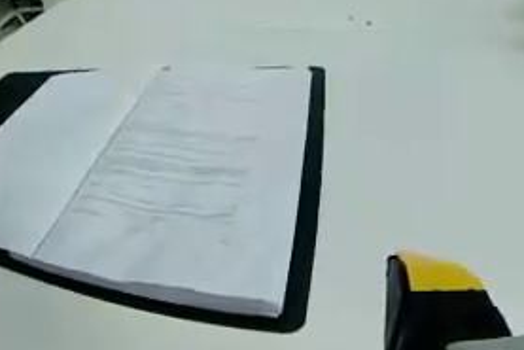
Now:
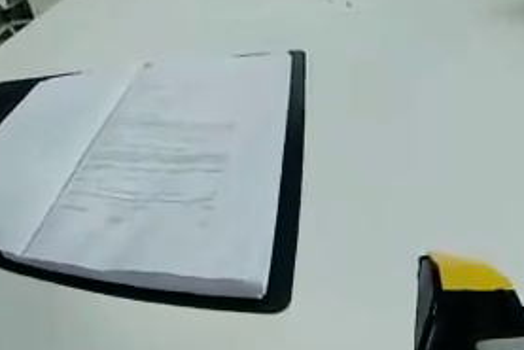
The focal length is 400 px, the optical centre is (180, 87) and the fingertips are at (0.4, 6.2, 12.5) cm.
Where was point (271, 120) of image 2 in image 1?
[290, 136]
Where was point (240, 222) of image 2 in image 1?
[258, 239]
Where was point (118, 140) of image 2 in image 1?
[134, 146]
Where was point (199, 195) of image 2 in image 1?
[218, 210]
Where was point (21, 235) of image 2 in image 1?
[31, 236]
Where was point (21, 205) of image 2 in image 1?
[32, 205]
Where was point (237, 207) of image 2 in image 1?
[255, 224]
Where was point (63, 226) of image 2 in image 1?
[76, 230]
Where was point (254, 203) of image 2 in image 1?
[272, 221]
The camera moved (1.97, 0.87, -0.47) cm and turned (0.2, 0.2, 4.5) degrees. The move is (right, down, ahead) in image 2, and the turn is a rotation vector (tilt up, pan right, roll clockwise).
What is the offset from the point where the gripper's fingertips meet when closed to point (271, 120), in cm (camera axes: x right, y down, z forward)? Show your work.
In image 1: (290, 136)
Lens distortion: too large to triangulate
Estimated depth: about 35.3 cm
Right of the camera: about 8.2 cm
Down from the camera: about 3.0 cm
From the fingertips = (right, down, depth) - fingertips = (8.2, 3.0, 35.3) - (0.4, 6.2, 12.5) = (7.8, -3.2, 22.8) cm
Between the fingers? no
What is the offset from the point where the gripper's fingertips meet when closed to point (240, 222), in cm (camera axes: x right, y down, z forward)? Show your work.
In image 1: (258, 239)
Lens distortion: too large to triangulate
Estimated depth: about 25.6 cm
Right of the camera: about 4.0 cm
Down from the camera: about 9.1 cm
From the fingertips = (right, down, depth) - fingertips = (4.0, 9.1, 25.6) - (0.4, 6.2, 12.5) = (3.6, 2.9, 13.1) cm
Between the fingers? no
